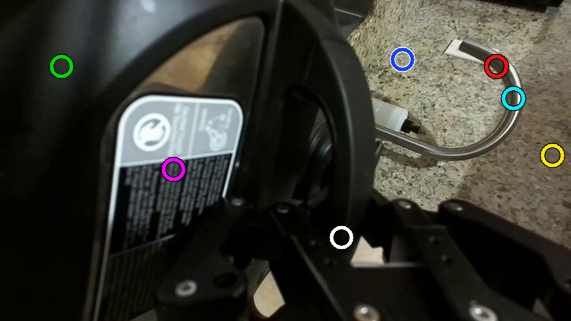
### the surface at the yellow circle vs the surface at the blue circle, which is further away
the surface at the blue circle

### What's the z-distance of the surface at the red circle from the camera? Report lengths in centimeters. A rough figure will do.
55 cm

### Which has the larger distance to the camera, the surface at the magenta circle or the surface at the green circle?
the surface at the magenta circle

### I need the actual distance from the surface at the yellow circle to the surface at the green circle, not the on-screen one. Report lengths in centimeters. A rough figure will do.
78 cm

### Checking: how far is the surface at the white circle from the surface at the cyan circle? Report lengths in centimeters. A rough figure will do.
55 cm

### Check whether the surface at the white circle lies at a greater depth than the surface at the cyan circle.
no

